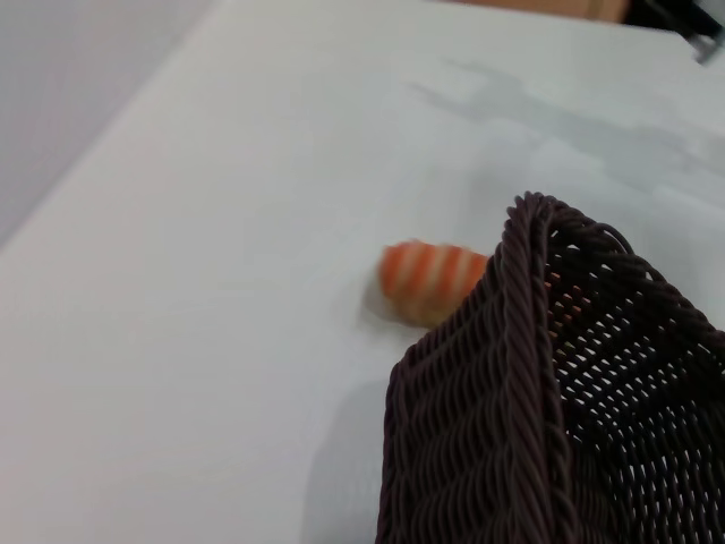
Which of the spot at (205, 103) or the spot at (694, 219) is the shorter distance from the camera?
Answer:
The spot at (694, 219).
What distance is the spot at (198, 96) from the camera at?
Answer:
638 mm.
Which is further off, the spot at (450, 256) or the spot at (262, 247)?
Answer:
The spot at (262, 247).
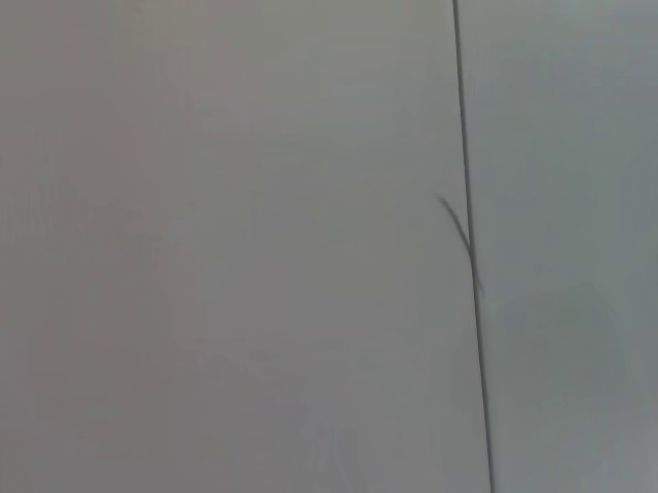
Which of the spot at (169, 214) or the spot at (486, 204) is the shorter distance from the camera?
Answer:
The spot at (169, 214).
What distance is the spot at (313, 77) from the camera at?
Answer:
485 mm.
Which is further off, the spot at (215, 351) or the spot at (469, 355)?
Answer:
The spot at (469, 355).
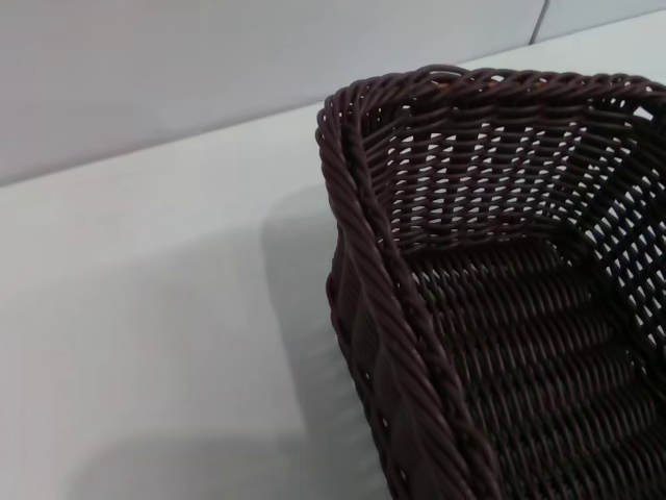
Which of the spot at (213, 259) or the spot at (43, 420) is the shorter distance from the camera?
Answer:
The spot at (43, 420).
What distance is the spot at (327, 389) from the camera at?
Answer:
354 mm.
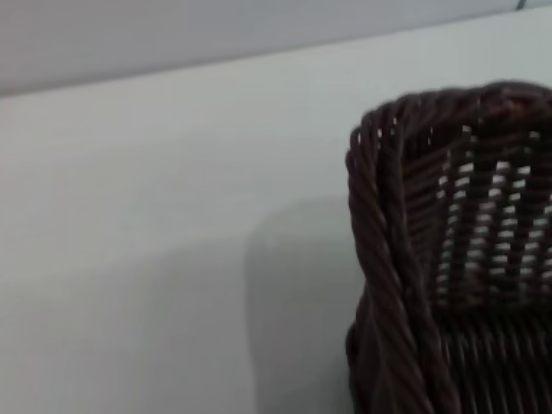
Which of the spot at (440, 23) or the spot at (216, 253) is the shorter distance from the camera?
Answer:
The spot at (216, 253).
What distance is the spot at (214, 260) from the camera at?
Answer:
409 mm.
